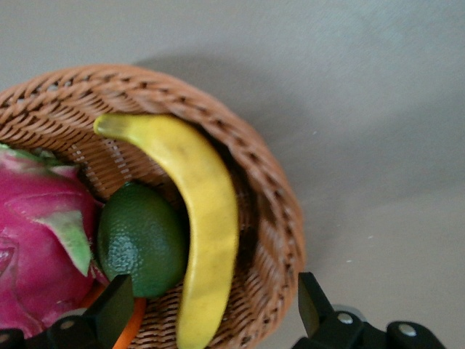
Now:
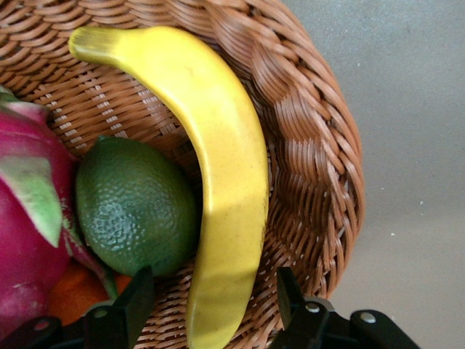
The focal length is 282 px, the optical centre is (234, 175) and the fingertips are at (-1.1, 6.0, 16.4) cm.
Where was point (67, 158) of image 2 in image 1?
[92, 204]
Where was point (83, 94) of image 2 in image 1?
[104, 151]
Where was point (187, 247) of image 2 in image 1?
[176, 274]
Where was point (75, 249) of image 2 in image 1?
[97, 274]
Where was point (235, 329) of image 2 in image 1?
[213, 335]
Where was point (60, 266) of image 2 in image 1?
[87, 287]
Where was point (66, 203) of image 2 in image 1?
[92, 240]
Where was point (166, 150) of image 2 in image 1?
[167, 195]
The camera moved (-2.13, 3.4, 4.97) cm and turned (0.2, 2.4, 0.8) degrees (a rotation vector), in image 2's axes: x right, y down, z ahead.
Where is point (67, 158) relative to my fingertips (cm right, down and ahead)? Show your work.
Match in image 1: (92, 204)
Lens distortion: small
With the camera's turn undone = (92, 204) rotated by (-0.2, -2.4, -0.8) degrees = (77, 208)
Shift in y = 208 - 158 = 50 px
Pixels from centre = 208 - 175 = 33 px
Depth = (focal length × move down - pixels from centre × move ahead) / shift = (282 × 3.4 - 33 × 4.97) / 50 = (958.8 - 164.01) / 50 = 794.79 / 50 = 15.9 cm
Right of the camera = (x - centre x) × depth / focal length = (67 - 234) × 15.9 / 282 = -9.4 cm
Down from the camera = (y - centre y) × depth / focal length = (158 - 175) × 15.9 / 282 = -1.0 cm
From the fingertips = (right, down, depth) - fingertips = (-9.4, -1.0, 15.9) - (-1.1, 6.0, 16.4) = (-8.3, -7.0, -0.5) cm
Is that point where the fingertips would close? no
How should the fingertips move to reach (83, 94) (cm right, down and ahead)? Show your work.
Match in image 1: (104, 151)
Lens distortion: small
With the camera's turn undone = (104, 151) rotated by (-0.2, -2.4, -0.8) degrees = (89, 153)
Shift in y = 153 - 94 = 59 px
Pixels from centre = 153 - 175 = -22 px
Depth = (focal length × move down - pixels from centre × move ahead) / shift = (282 × 3.4 - (-22) × 4.97) / 59 = (958.8 - (-109.34)) / 59 = 1068.14 / 59 = 18.1 cm
Right of the camera = (x - centre x) × depth / focal length = (83 - 234) × 18.1 / 282 = -9.7 cm
Down from the camera = (y - centre y) × depth / focal length = (94 - 175) × 18.1 / 282 = -5.2 cm
From the fingertips = (right, down, depth) - fingertips = (-9.7, -5.2, 18.1) - (-1.1, 6.0, 16.4) = (-8.6, -11.2, 1.7) cm
Is that point where the fingertips would close? no
